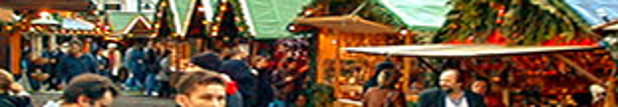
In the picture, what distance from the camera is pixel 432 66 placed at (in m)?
11.8

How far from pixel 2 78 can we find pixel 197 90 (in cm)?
284

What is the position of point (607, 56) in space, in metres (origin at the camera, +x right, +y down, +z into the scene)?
(2.58, 0.03, 10.53)

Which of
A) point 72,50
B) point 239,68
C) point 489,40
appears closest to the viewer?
point 489,40

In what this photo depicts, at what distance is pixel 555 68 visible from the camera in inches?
439

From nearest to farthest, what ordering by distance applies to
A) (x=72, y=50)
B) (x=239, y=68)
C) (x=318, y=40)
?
(x=239, y=68) → (x=318, y=40) → (x=72, y=50)

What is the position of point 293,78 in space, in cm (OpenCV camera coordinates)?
(-22, 34, 1684)

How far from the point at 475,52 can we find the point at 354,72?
5.56 meters

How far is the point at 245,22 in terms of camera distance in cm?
1736

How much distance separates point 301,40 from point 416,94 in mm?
6536

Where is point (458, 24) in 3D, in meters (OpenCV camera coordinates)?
(1.46, -0.28, 11.93)

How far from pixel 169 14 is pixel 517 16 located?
14.2 metres

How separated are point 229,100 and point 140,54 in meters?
19.8

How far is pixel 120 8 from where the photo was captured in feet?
147

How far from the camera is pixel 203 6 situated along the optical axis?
810 inches

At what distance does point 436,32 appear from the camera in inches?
485

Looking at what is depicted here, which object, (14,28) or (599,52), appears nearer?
(599,52)

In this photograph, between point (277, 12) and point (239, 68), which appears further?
point (277, 12)

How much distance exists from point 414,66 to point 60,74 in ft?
44.0

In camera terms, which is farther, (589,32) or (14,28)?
(14,28)

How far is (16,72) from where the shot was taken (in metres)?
22.0

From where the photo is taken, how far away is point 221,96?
5424 mm

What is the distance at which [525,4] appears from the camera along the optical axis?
34.4 feet
